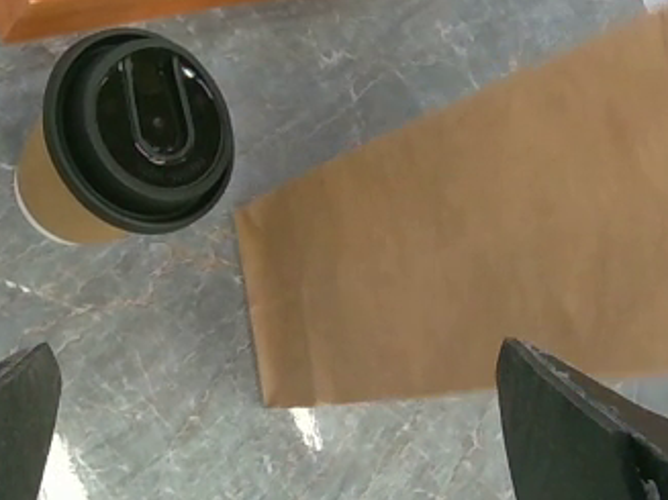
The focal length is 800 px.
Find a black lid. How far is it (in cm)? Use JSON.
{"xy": [137, 121], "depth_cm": 33.0}
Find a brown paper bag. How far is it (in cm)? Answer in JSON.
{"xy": [632, 207], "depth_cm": 27.1}
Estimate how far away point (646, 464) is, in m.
0.09
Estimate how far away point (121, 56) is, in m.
0.33
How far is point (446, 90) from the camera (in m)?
0.62
